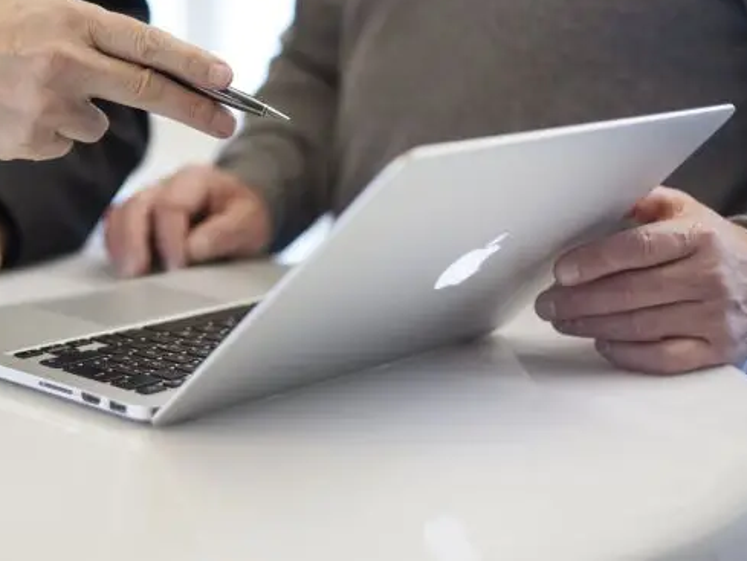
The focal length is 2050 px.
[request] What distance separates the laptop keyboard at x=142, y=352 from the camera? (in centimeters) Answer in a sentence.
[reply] In camera coordinates, the laptop keyboard at x=142, y=352 has a depth of 96.2 centimeters.
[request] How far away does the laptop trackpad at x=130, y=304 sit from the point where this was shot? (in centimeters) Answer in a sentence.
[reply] The distance from the camera to the laptop trackpad at x=130, y=304 is 110.3 centimeters.
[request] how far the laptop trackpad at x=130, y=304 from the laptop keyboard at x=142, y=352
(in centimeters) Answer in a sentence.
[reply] The real-world distance between the laptop trackpad at x=130, y=304 and the laptop keyboard at x=142, y=352 is approximately 14.2 centimeters.
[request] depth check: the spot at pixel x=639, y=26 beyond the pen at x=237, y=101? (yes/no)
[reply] yes
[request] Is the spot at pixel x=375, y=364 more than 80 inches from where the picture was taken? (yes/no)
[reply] no
